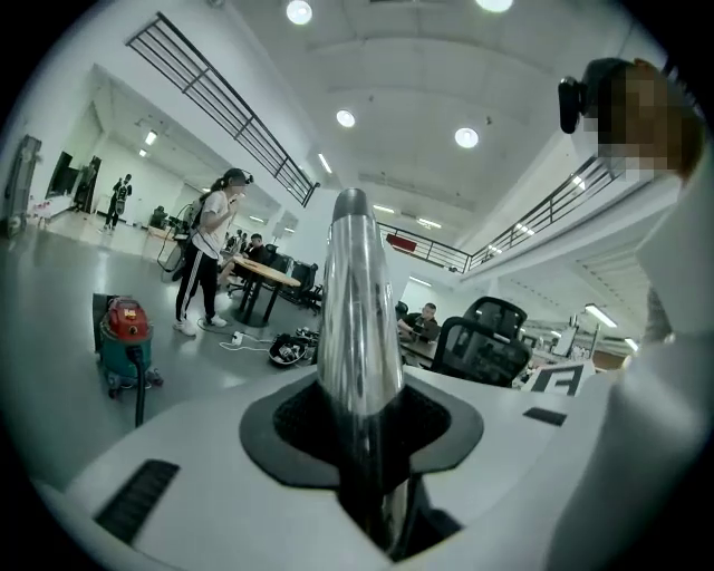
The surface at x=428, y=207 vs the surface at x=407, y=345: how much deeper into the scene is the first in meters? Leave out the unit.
5.69

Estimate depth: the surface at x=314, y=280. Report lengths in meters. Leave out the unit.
4.29

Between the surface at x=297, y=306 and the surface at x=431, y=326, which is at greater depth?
surface at x=297, y=306

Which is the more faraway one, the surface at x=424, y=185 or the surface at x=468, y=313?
surface at x=424, y=185

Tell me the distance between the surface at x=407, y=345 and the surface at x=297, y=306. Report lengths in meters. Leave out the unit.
3.41

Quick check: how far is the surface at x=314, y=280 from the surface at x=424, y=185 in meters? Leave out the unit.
5.52

